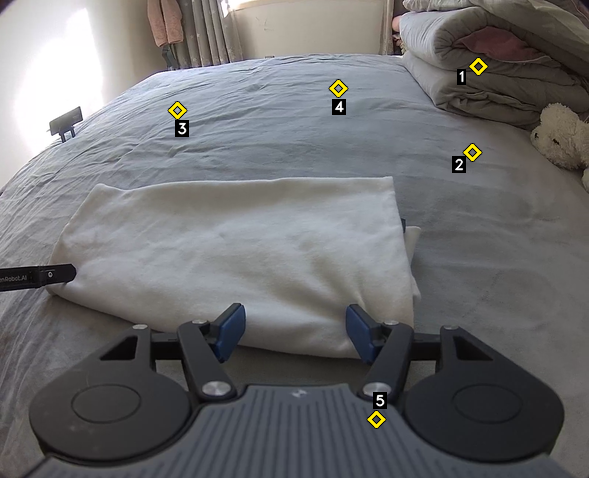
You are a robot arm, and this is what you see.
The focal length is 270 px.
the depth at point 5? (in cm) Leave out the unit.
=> 5
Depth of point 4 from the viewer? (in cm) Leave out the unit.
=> 59
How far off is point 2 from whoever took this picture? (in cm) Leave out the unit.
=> 32
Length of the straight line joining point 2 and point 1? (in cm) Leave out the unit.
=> 26
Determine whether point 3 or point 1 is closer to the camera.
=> point 1
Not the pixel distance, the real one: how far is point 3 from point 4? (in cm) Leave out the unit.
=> 43
